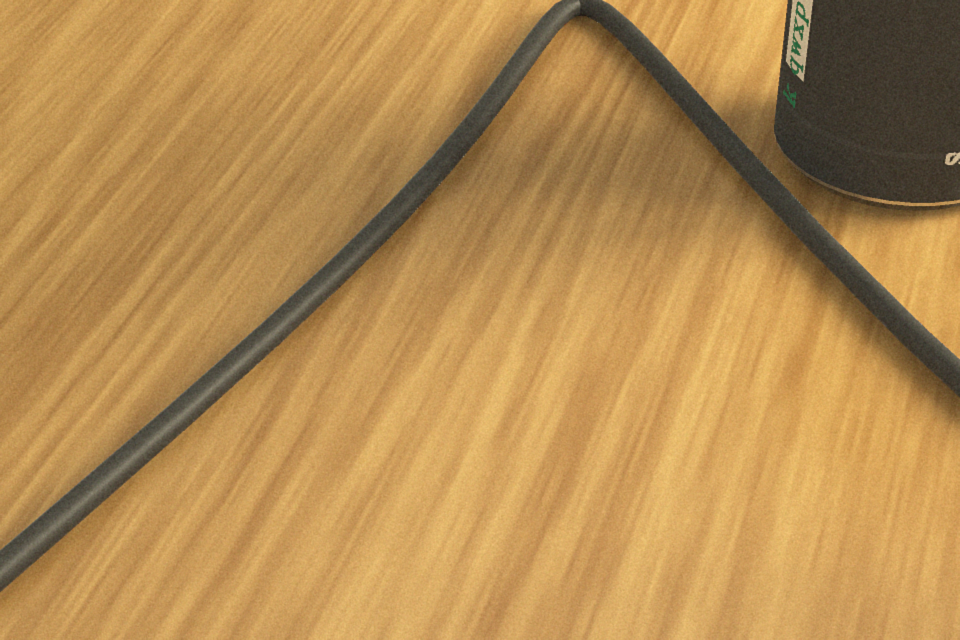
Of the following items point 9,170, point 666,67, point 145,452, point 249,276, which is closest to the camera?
point 145,452

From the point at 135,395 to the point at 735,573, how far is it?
0.141 metres

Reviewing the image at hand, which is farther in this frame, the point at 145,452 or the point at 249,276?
the point at 249,276

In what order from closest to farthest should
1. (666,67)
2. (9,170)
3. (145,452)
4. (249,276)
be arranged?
(145,452) → (249,276) → (9,170) → (666,67)

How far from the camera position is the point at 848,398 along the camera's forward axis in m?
0.481

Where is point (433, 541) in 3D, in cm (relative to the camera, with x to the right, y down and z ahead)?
(-1.0, 4.6, 44.0)

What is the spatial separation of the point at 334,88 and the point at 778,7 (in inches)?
5.50

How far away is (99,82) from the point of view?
593 mm

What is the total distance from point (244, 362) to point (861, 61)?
169 millimetres

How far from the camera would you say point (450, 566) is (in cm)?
43.4

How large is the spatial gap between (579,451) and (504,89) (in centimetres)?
14.9

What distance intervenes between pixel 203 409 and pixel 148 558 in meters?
0.046

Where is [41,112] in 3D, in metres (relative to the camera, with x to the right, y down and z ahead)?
(-0.119, -0.057, 0.579)

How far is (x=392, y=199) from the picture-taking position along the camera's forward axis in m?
0.536

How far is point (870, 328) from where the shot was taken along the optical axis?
1.651ft

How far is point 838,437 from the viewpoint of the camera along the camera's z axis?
47.0 cm

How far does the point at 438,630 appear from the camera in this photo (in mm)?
419

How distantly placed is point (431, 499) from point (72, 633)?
81 millimetres

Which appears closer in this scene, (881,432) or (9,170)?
(881,432)

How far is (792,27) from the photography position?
540 mm

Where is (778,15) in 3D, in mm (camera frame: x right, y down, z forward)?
(89, -90, 631)

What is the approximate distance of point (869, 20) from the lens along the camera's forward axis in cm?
51.4
